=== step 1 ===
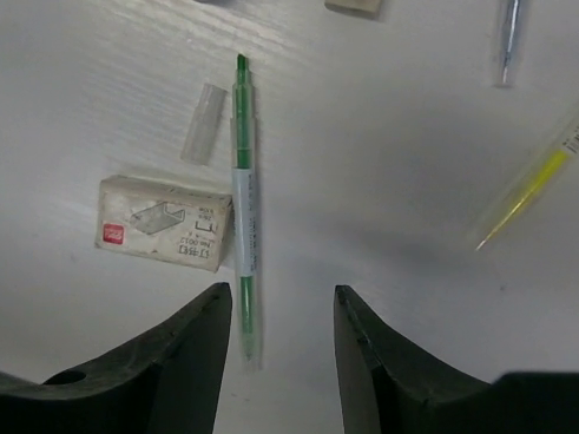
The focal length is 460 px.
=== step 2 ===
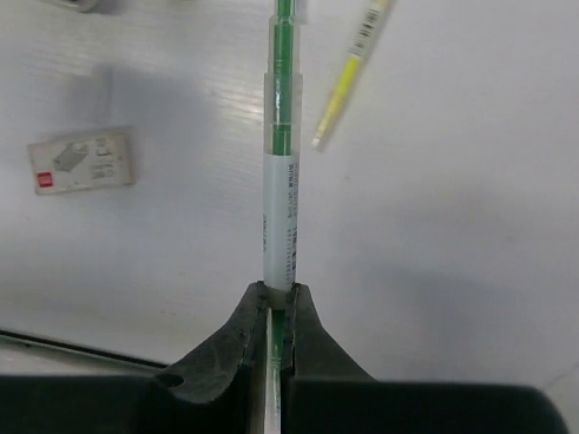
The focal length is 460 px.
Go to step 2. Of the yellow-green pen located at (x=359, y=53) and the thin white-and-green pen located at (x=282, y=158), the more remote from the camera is the yellow-green pen.
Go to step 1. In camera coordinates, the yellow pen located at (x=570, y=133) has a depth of 18.6 cm.
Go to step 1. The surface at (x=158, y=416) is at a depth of 7.6 cm.
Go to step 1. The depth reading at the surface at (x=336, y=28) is 18.5 cm.
